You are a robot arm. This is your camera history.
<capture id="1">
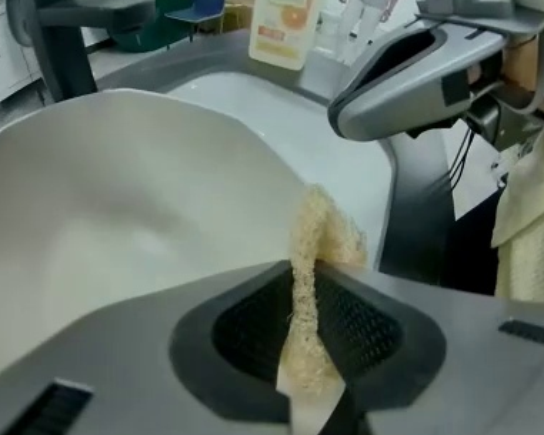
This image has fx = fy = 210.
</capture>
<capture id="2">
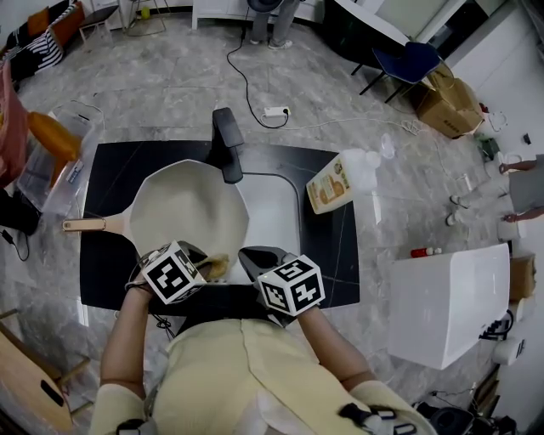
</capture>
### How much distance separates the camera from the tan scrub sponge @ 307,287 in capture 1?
11.1 centimetres.

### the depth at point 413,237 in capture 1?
That's 18.8 centimetres.

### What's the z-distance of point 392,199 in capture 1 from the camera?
Estimated at 20.8 centimetres.

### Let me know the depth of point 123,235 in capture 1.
Somewhere near 20.5 centimetres.

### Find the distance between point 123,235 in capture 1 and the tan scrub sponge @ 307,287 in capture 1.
19.2 centimetres

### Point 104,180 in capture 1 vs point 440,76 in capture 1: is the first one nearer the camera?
no

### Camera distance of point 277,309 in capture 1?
Depth: 10.4 centimetres.

